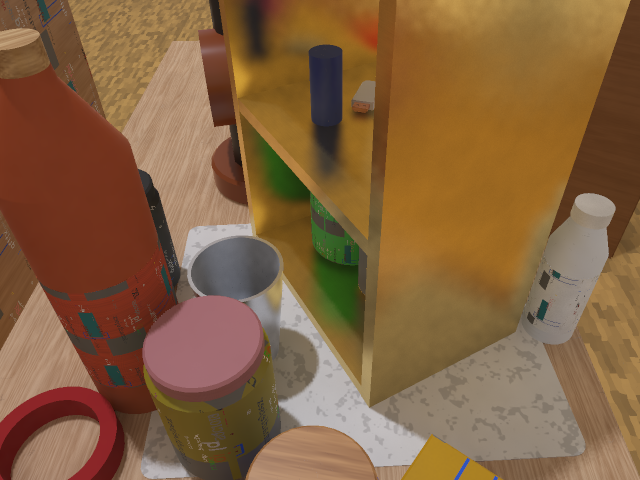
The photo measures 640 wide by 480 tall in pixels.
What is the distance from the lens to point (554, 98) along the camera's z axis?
0.338 metres

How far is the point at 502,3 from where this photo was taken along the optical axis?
0.272 meters

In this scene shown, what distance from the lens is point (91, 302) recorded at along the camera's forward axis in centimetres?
37.3

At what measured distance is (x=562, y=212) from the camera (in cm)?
190.4

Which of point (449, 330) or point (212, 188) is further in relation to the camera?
point (212, 188)

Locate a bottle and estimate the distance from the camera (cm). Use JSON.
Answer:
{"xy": [80, 219], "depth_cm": 32.9}

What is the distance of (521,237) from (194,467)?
30.6cm

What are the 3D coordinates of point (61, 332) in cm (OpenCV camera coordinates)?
(-25.7, 9.2, 54.0)

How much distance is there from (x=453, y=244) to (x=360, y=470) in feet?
0.530

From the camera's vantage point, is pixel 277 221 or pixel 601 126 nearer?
pixel 277 221

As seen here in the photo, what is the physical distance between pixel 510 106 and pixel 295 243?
0.329 meters

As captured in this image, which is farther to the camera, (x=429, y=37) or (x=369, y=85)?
(x=369, y=85)

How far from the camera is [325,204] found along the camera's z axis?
400 millimetres

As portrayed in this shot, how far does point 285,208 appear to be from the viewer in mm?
617

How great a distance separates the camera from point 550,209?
16.43 inches

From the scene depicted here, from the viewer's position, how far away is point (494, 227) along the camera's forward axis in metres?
0.393

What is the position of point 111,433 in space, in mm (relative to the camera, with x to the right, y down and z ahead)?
(-166, 154, 432)

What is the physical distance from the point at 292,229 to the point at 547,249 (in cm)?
27.8
